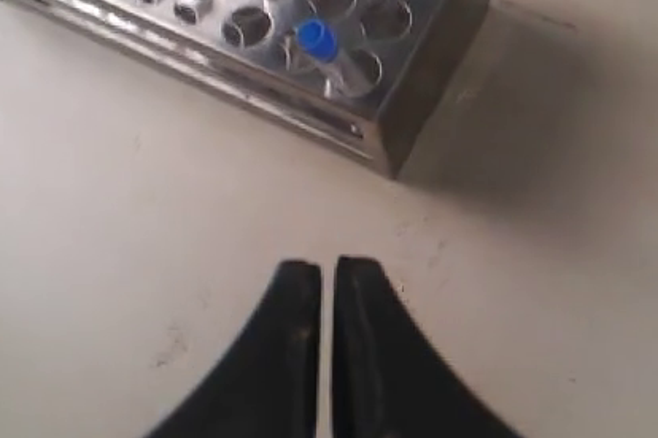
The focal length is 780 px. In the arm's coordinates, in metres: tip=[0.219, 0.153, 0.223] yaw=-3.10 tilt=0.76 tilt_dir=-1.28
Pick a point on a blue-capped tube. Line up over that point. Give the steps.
Blue-capped tube: pixel (313, 37)
Going straight down, the gripper lands at: (441, 382)
Error right in the picture ≈ -0.035 m
Error up in the picture ≈ 0.117 m
Picture right, in the arm's axes = (cos(yaw), sin(yaw)) = (cos(-3.10), sin(-3.10)) = (-0.999, -0.042)
Picture up, in the arm's axes = (-sin(yaw), cos(yaw)) = (0.042, -0.999)
Move = error right × picture right + error up × picture up = -0.035 × (-0.999, -0.042) + 0.117 × (0.042, -0.999) = (0.040, -0.115) m
Target = tip + move = (0.219, 0.153) + (0.040, -0.115) = (0.259, 0.038) m
Distance to move = √(0.040² + (-0.115)²) = 0.122 m
Lined up before moving (within 0.02 m)? 0.122 ≥ 0.02, so no
